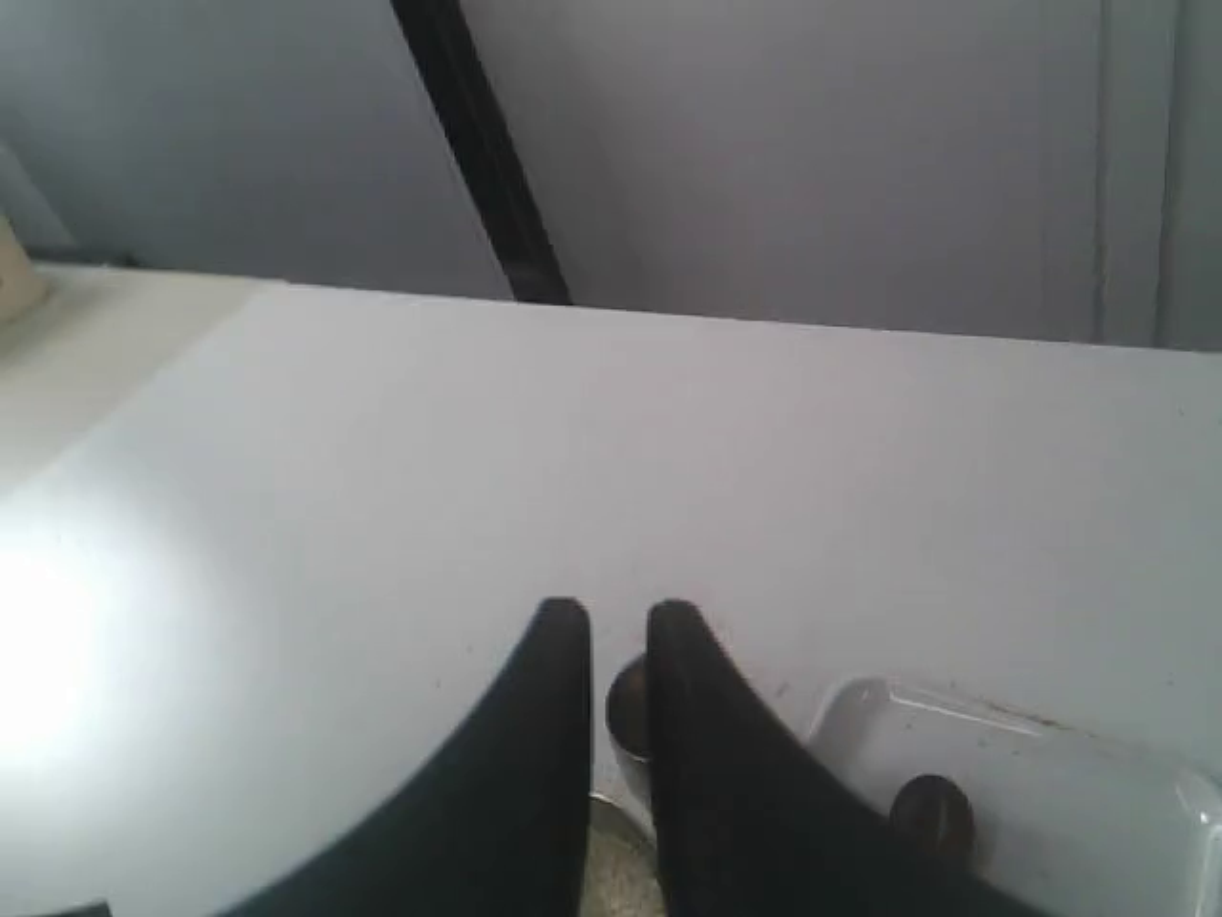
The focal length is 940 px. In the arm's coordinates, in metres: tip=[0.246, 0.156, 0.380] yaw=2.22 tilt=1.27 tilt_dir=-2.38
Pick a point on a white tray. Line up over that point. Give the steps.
White tray: at (1093, 826)
Going straight down, the gripper lands: below the image
Error right in the image ≈ 0.116 m
Error up in the image ≈ 0.159 m
Image right, in the arm's axes = (cos(yaw), sin(yaw)) = (cos(2.22), sin(2.22)) = (-0.605, 0.797)
Image up, in the arm's axes = (-sin(yaw), cos(yaw)) = (-0.797, -0.605)
Move = error right × image right + error up × image up = 0.116 × (-0.605, 0.797) + 0.159 × (-0.797, -0.605) = (-0.197, -0.004) m
New position = tip + move = (0.246, 0.156) + (-0.197, -0.004) = (0.049, 0.152) m
Distance to move = √((-0.197)² + (-0.004)²) = 0.197 m
Already lined up (within 0.02 m)? 0.197 ≥ 0.02, so no
